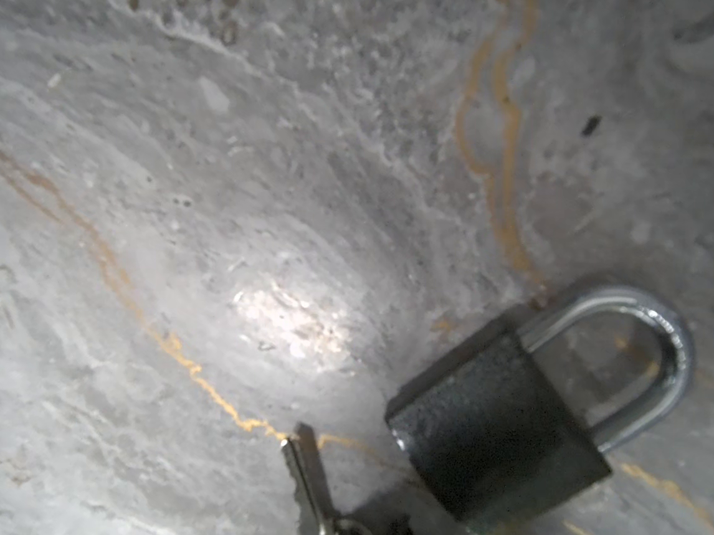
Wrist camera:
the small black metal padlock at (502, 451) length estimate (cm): 5.3
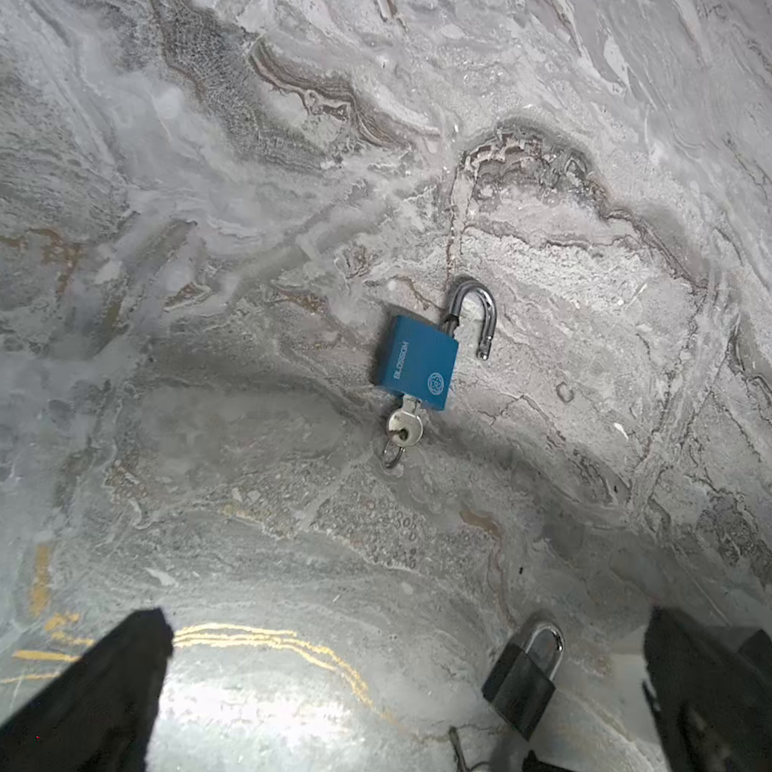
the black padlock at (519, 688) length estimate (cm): 5.2
